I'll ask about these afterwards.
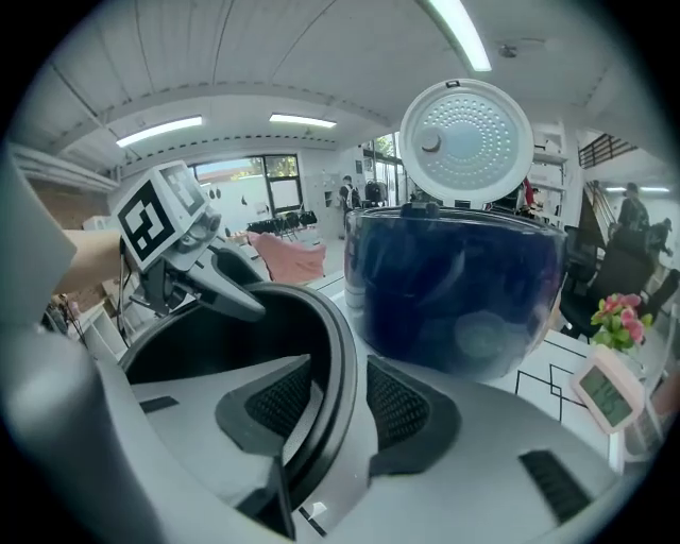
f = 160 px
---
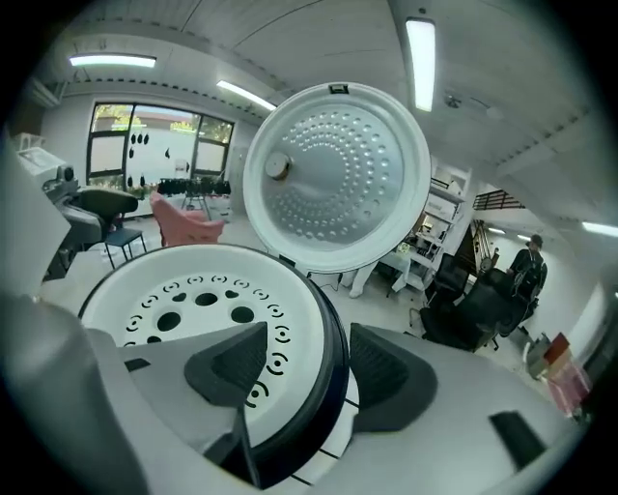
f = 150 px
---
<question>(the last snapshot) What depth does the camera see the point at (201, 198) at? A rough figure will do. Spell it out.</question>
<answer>Two hundred forty-seven centimetres</answer>
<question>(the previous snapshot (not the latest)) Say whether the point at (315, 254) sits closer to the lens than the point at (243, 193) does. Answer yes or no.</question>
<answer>Yes</answer>
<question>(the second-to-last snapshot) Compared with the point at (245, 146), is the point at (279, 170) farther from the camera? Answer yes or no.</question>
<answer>Yes</answer>
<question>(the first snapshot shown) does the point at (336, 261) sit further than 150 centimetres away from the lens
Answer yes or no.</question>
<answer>Yes</answer>
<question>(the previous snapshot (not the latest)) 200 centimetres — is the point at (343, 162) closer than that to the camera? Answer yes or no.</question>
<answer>No</answer>
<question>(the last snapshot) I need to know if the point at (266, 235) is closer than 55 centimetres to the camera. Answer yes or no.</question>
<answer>Yes</answer>
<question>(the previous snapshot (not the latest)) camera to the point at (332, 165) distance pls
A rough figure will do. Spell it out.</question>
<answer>Three hundred eighty-six centimetres</answer>
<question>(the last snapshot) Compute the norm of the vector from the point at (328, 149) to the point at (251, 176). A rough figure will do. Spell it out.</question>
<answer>Thirteen centimetres</answer>
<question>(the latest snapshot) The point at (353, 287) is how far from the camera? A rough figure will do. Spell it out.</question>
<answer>One hundred eighty-two centimetres</answer>
